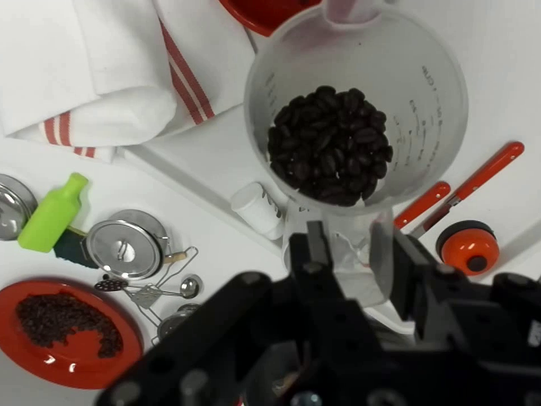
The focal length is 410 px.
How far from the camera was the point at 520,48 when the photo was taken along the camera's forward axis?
16.13 inches

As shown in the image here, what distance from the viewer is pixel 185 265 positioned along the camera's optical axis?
1.956ft

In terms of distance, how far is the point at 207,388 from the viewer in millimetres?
86

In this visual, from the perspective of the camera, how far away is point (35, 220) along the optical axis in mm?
530

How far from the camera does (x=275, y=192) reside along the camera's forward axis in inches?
20.52

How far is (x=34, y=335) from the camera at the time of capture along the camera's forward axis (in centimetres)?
68.4

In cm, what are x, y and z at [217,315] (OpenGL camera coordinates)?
(-1.3, -2.8, -10.4)

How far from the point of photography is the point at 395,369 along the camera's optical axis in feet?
0.27

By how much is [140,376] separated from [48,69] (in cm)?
39.5

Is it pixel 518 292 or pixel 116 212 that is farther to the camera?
pixel 116 212

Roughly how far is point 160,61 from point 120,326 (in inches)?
17.05

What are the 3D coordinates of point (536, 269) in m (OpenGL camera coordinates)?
(0.325, -0.082, -0.504)

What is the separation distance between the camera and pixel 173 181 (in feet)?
1.66

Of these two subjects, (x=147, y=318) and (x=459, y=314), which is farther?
(x=147, y=318)

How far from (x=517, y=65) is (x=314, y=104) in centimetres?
32.7

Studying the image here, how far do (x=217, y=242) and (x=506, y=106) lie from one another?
38.3 centimetres

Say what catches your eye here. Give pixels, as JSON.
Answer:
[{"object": "clear jug", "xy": [408, 84]}]

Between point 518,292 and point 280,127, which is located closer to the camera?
point 518,292
